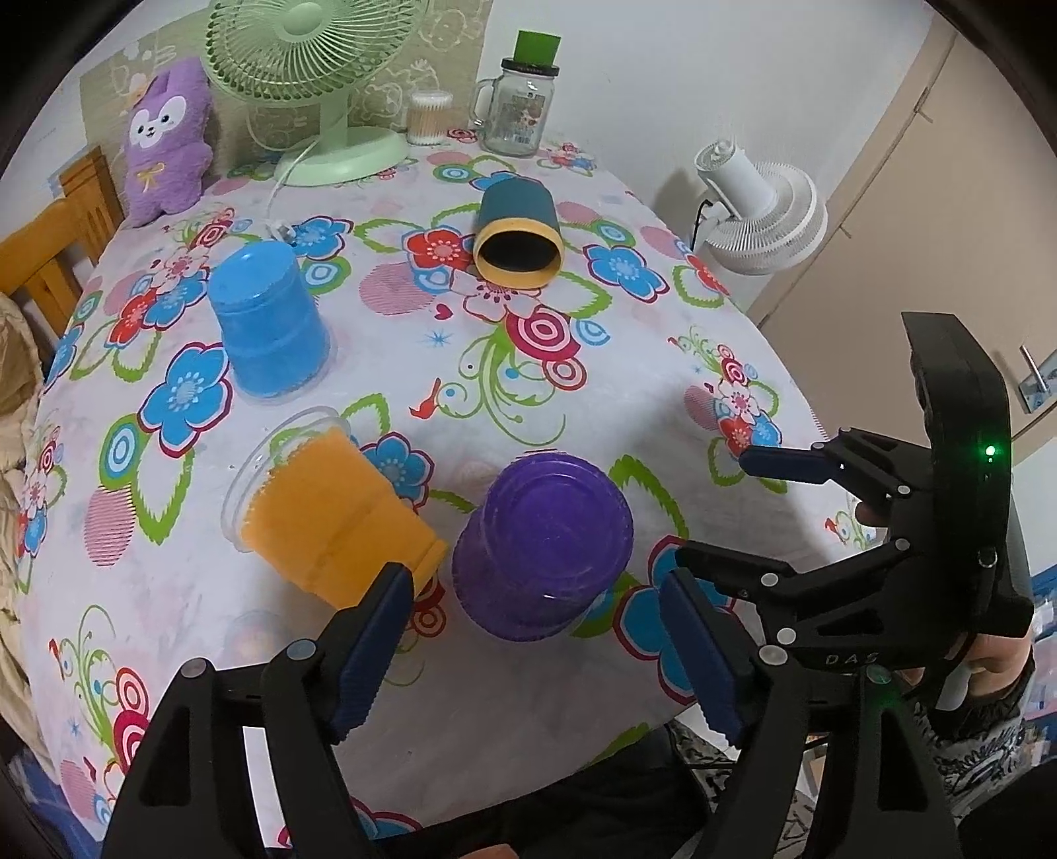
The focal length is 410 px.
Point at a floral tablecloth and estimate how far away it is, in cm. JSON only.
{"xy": [628, 390], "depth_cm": 27.0}
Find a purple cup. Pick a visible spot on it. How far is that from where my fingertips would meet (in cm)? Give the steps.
Where the fingertips would meet: at (531, 567), depth ≈ 13.1 cm
Purple cup: at (546, 542), depth ≈ 12.9 cm
Forward = object depth − fingertip depth = 12.9 − 13.1 = -0.2 cm
Right of the fingertips ≈ 0.5 cm
Down from the fingertips ≈ -0.9 cm
Straight-line distance = √(forward² + right² + down²) = √((-0.2)² + 0.5² + (-0.9)²) = 1.0 cm
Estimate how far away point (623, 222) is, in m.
0.388
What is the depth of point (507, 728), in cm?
16.3
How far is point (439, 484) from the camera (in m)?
0.212
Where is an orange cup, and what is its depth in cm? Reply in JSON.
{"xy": [325, 517], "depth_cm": 13.2}
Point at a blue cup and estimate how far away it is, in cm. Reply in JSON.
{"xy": [267, 325], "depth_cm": 16.7}
